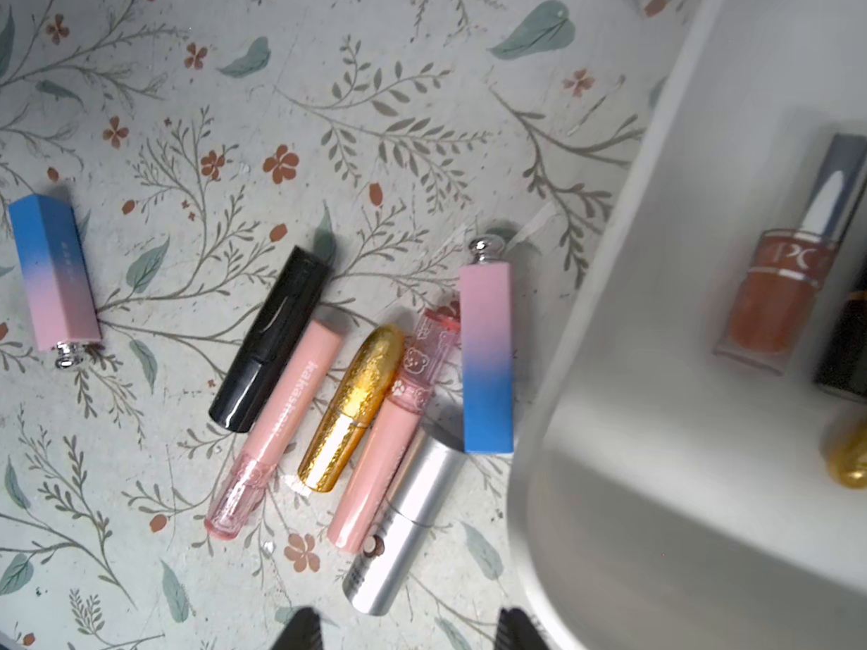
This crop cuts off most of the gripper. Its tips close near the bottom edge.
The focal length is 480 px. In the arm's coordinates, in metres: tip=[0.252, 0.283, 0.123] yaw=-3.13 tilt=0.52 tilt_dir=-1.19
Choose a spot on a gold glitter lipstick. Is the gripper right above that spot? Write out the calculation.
Gold glitter lipstick: at (367, 380)
Where the gripper would land: (472, 494)
Error right in the picture ≈ -0.044 m
Error up in the picture ≈ 0.048 m
Picture right, in the arm's axes = (cos(yaw), sin(yaw)) = (cos(-3.13), sin(-3.13)) = (-1.000, -0.012)
Picture up, in the arm's axes = (-sin(yaw), cos(yaw)) = (0.012, -1.000)
Move = error right * picture right + error up * picture up = -0.044 * (-1.000, -0.012) + 0.048 * (0.012, -1.000) = (0.045, -0.047) m
Target = tip + move = (0.252, 0.283) + (0.045, -0.047) = (0.297, 0.236) m
Length of the move = sqrt(0.045^2 + (-0.047)^2) = 0.065 m
Lined up (within 0.02 m)? 0.065 >= 0.02, so no
